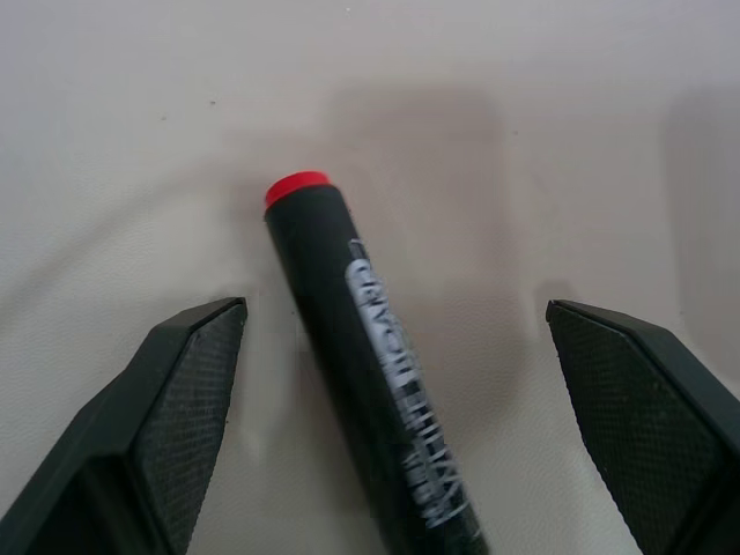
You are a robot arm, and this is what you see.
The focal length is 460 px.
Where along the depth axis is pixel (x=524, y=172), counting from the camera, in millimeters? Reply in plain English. Seen from the camera, pixel (x=524, y=172) lies at a depth of 118 millimeters.
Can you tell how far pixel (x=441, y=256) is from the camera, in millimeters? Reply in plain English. The distance from the camera to pixel (x=441, y=256) is 110 millimeters.
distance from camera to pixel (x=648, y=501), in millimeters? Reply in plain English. From the viewpoint of this photo, pixel (x=648, y=501) is 68 millimeters away.
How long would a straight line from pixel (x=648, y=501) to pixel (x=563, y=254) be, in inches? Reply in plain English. Measured point to point, pixel (x=648, y=501) and pixel (x=563, y=254) are 2.4 inches apart.
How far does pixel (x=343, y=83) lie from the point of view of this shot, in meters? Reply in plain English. From the viewpoint of this photo, pixel (x=343, y=83) is 0.117 meters away.
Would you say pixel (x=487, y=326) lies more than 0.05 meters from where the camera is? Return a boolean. True
